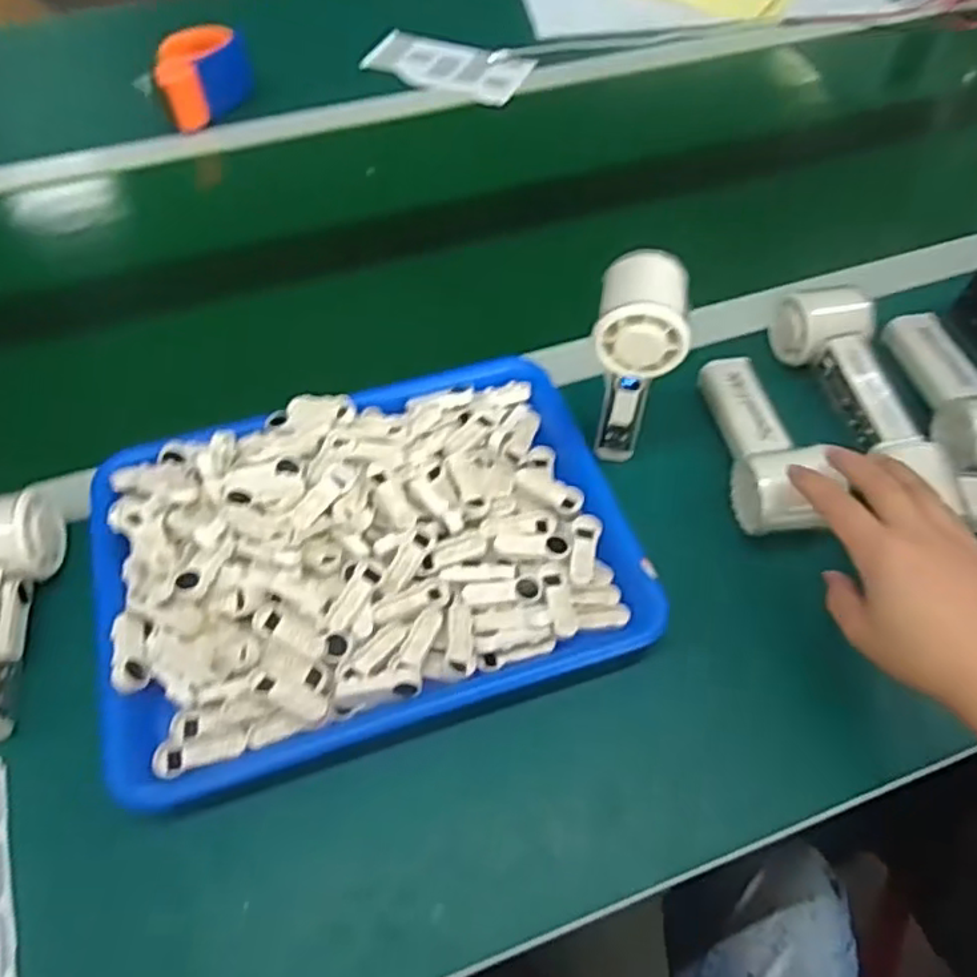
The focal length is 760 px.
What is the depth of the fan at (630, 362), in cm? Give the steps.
Opposite edges: (632, 251), (632, 456)
Actual span ≈ 14.0 cm
Span in pixels = 456 − 251 = 205 px
Distance from the camera = focal length × actual span ÷ span in pixels = 760 × 14.0 ÷ 205 = 51.9 cm
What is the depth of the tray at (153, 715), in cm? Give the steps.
Opposite edges: (101, 770), (659, 580)
Actual span ≈ 38.9 cm
Span in pixels = √((659 − 101)² + (770 − 580)²) = 589 px
Distance from the camera = focal length × actual span ÷ span in pixels = 760 × 38.9 ÷ 589 = 50.2 cm
